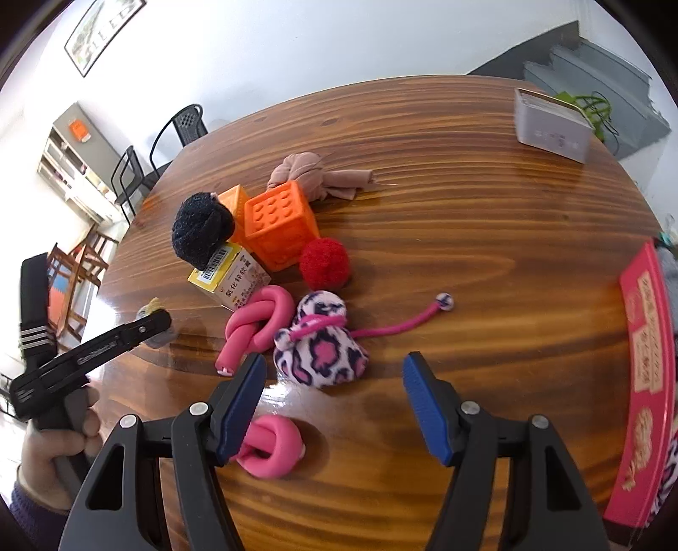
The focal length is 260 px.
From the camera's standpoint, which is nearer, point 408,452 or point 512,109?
point 408,452

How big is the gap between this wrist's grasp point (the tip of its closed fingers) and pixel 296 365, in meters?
0.03

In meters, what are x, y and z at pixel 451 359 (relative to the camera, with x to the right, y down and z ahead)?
(0.079, 0.047, 0.157)

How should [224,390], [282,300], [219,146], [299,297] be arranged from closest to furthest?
[224,390] < [282,300] < [299,297] < [219,146]

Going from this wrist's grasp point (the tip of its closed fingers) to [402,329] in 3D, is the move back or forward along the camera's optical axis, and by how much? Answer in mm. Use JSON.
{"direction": "forward", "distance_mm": 46}

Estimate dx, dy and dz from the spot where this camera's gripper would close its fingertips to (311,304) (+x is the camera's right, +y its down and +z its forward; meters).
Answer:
(-0.016, -0.026, 0.043)

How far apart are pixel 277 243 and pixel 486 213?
18.8 centimetres

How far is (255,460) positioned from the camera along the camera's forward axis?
0.14 m

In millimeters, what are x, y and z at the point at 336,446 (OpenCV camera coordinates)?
(2, 105, 151)

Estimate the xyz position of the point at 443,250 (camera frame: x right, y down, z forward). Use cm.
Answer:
(8.9, -3.1, 19.7)

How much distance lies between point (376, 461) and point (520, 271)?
0.575 feet

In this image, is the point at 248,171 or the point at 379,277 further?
the point at 248,171

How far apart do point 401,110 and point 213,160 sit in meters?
0.37

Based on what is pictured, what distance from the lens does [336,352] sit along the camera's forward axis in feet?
0.49

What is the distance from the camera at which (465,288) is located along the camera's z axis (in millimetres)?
177

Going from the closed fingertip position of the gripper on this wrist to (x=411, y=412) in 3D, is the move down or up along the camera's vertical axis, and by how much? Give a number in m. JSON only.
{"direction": "down", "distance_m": 0.043}

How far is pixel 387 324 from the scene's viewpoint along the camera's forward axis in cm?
18.2

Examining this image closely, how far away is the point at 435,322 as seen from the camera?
0.17 metres

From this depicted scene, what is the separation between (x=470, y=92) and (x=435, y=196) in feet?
1.07

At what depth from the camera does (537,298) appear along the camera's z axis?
6.01 inches

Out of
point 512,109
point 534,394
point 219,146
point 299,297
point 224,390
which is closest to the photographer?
point 224,390

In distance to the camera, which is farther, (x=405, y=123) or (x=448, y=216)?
(x=405, y=123)

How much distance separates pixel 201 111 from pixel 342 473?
1.98m

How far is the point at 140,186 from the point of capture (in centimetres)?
209.7

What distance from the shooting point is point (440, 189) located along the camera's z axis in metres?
0.23

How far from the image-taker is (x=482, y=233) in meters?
0.19

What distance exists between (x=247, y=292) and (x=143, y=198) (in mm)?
3053
